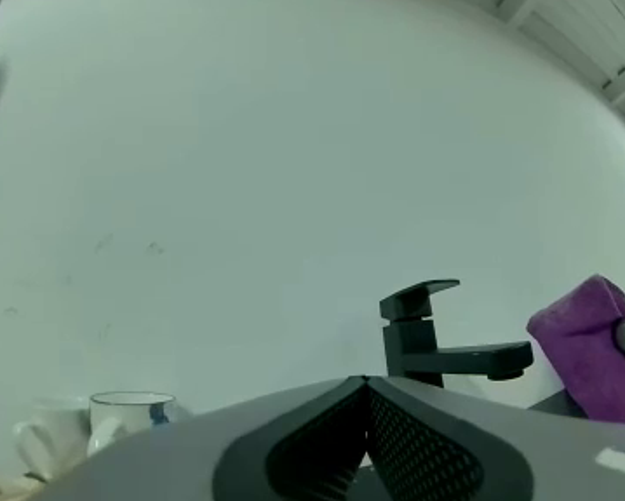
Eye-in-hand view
(1) What is the distance between the camera and the spot at pixel <244, 284>?
Solution: ~298 millimeters
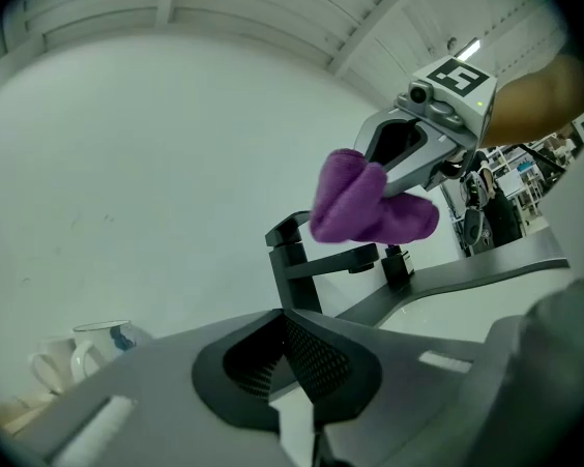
(2) What is the distance between the camera and the spot at pixel <386, 267>?
Solution: ~404 millimeters
